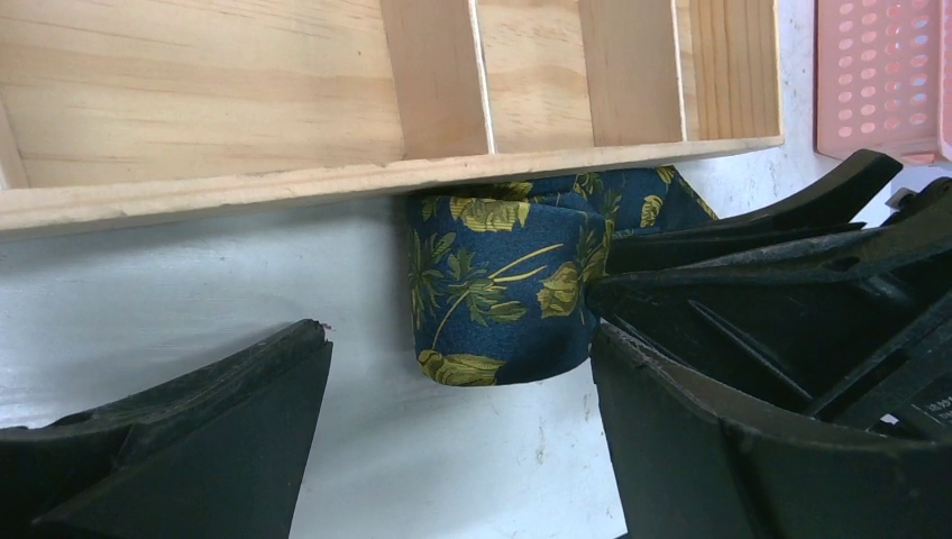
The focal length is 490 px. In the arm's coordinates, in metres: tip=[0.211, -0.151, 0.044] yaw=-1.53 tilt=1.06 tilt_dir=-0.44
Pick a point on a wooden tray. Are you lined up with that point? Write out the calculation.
Wooden tray: at (173, 98)
Spot straight below the gripper: (452, 330)
Offset right in the picture ≈ -0.071 m
Offset up in the picture ≈ 0.066 m
Picture right, in the arm's axes = (cos(yaw), sin(yaw)) = (cos(-1.53), sin(-1.53)) = (0.041, -0.999)
Picture up, in the arm's axes = (-sin(yaw), cos(yaw)) = (0.999, 0.041)
Move = offset right × picture right + offset up × picture up = -0.071 × (0.041, -0.999) + 0.066 × (0.999, 0.041) = (0.063, 0.074) m
New position = tip + move = (0.211, -0.151) + (0.063, 0.074) = (0.274, -0.077) m
Distance to move = √(0.063² + 0.074²) = 0.097 m
Lined up (within 0.02 m)? 0.097 ≥ 0.02, so no
